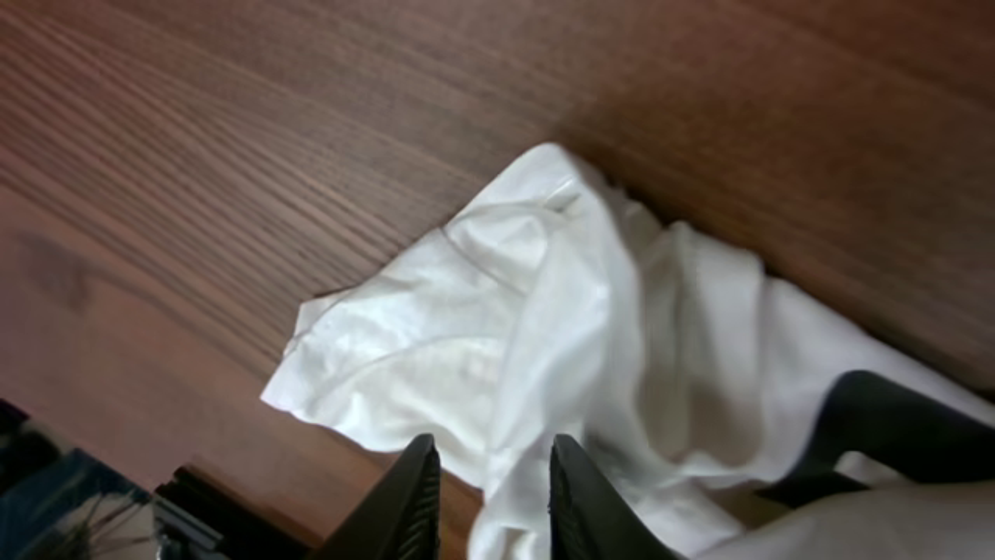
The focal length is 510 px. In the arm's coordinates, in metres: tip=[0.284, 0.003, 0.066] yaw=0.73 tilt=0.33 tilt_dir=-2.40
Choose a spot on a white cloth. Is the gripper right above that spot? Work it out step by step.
White cloth: pixel (565, 318)
Going straight down, the gripper lands at: (548, 344)
Offset right in the image ≈ 0.004 m
Offset up in the image ≈ 0.007 m
Image right, in the arm's axes = (cos(yaw), sin(yaw)) = (cos(0.73), sin(0.73)) = (0.745, 0.667)
Image up, in the arm's axes = (-sin(yaw), cos(yaw)) = (-0.667, 0.745)
Move = offset right · image right + offset up · image up = 0.004 · (0.745, 0.667) + 0.007 · (-0.667, 0.745) = (-0.002, 0.008) m
Goal = tip + move = (0.284, 0.003) + (-0.002, 0.008) = (0.282, 0.011) m
Length of the move = √((-0.002)² + 0.008²) = 0.008 m
Lined up (within 0.02 m)? 0.008 < 0.02, so yes
